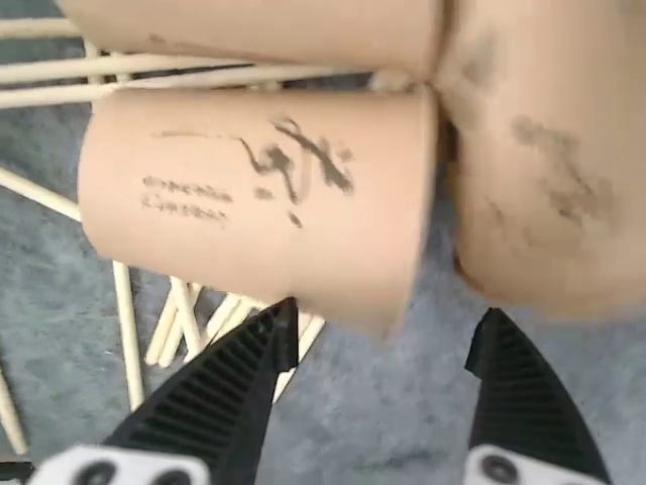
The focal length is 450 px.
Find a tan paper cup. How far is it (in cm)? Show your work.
Location: (270, 197)
Edges: (81, 212), (427, 214)
Size in the image = √((427 − 81)² + (214 − 212)²) = 346 px
Real size ≈ 8.8 cm
Distance from the camera = focal length × real size / size in the image = 450 × 8.8 / 346 = 11.4 cm
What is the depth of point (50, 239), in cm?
18.0
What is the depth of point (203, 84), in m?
0.158
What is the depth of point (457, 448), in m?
0.232
